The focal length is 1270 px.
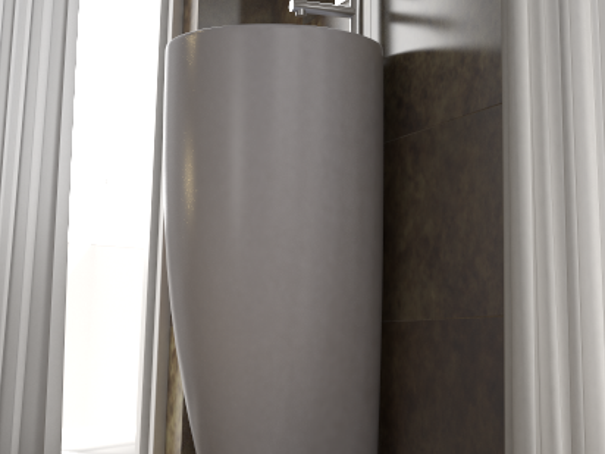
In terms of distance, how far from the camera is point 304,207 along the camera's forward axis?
2.40 metres

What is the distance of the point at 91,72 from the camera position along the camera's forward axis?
3.85 meters

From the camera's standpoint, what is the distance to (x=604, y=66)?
1837mm

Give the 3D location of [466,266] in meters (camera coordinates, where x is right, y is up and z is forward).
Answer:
(0.29, -0.07, 2.30)

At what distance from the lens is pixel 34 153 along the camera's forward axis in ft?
10.0

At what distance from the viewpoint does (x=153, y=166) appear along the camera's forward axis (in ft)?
11.1

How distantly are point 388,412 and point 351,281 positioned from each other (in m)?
0.29

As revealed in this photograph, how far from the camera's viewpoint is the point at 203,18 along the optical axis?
326 centimetres

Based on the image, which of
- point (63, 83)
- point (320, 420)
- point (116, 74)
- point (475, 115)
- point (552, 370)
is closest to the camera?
point (552, 370)

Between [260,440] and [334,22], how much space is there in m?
0.99

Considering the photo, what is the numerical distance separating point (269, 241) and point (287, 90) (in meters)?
0.28

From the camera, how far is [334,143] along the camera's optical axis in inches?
95.7

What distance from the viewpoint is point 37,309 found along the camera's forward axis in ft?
9.80

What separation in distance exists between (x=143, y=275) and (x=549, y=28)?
1.72m

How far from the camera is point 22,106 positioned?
120 inches

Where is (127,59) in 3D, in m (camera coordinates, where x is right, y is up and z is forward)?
(-0.50, 0.48, 3.63)

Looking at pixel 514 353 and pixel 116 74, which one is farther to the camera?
pixel 116 74

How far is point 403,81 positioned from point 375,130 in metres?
0.13

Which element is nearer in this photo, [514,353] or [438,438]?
[514,353]

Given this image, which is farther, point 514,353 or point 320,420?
point 320,420

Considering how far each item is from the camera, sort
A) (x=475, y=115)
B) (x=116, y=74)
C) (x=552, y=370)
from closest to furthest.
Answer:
(x=552, y=370)
(x=475, y=115)
(x=116, y=74)

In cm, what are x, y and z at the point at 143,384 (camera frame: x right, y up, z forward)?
(-40, -38, 333)

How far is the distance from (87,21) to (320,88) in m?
1.69
